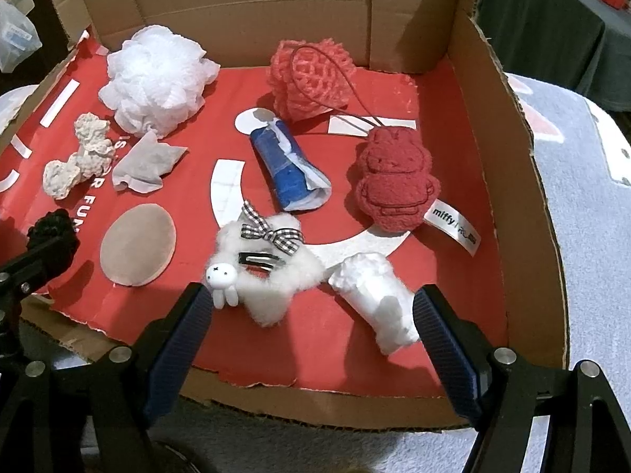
The breadth of the red plush is about 4.5 centimeters.
The physical width of the white wad comes out to 2.5 centimeters.
Weighing the red pouf against the white fluffy clip for camera distance, the nearer is the white fluffy clip.
The distance from the red plush seen at column 394, row 177 to the blue roll seen at column 288, row 173 is 5.9 centimeters.
